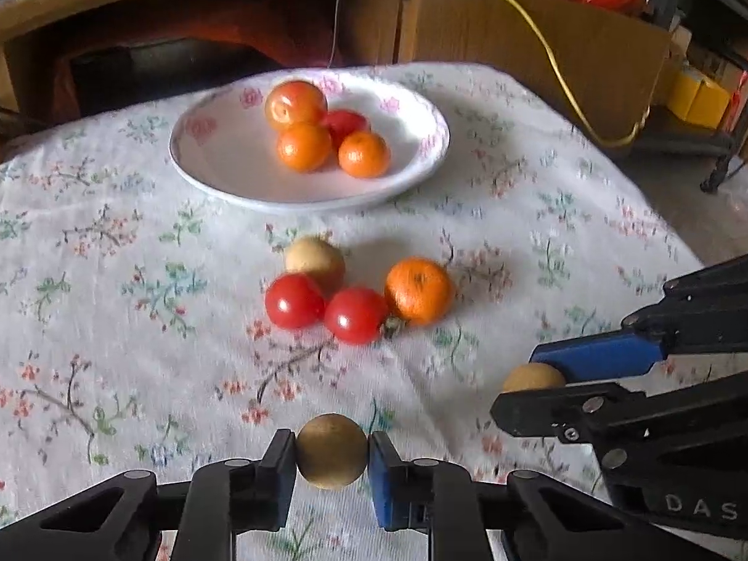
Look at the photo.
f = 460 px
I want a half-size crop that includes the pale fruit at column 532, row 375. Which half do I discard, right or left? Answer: left
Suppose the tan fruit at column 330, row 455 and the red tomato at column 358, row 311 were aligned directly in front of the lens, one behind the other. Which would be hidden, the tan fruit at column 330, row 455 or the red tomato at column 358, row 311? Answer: the red tomato
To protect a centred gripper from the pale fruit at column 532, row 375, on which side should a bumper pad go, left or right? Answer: right
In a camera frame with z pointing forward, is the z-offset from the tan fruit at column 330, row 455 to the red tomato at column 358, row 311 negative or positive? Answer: positive
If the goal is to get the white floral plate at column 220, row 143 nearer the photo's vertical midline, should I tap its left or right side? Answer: left
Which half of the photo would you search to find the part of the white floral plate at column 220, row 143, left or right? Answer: left
